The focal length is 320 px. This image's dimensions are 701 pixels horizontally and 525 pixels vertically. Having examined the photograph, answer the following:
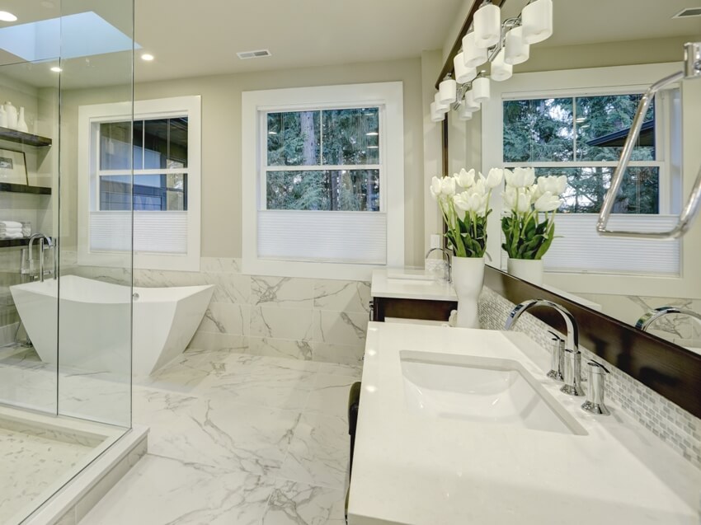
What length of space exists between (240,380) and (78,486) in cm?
125

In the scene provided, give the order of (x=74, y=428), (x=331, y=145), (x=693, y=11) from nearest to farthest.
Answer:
1. (x=693, y=11)
2. (x=74, y=428)
3. (x=331, y=145)

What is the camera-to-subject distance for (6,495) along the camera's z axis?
1.37 m

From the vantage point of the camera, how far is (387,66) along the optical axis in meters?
2.74

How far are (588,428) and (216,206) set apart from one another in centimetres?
311

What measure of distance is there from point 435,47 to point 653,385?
274cm

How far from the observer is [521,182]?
3.70 feet

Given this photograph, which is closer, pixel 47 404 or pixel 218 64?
pixel 47 404

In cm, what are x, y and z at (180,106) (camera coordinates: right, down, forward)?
(-165, -151, 308)

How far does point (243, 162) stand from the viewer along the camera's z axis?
2.96 meters

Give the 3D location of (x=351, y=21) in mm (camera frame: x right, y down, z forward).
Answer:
(9, -1687, 2232)

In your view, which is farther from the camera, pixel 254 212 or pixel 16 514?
pixel 254 212

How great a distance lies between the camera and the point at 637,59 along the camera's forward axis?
0.71 m

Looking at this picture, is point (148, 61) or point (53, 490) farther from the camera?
point (148, 61)

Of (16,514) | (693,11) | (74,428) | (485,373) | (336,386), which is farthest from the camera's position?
(336,386)

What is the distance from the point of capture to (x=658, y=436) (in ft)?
1.93

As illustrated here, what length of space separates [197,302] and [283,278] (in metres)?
0.76

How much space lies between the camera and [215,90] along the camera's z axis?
3.02 metres

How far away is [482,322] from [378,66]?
90.9 inches

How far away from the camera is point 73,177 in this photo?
234 cm

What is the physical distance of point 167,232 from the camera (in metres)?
3.21

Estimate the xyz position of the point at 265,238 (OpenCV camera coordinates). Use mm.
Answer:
(-801, -227, 3021)

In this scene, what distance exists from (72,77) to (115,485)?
8.07 ft
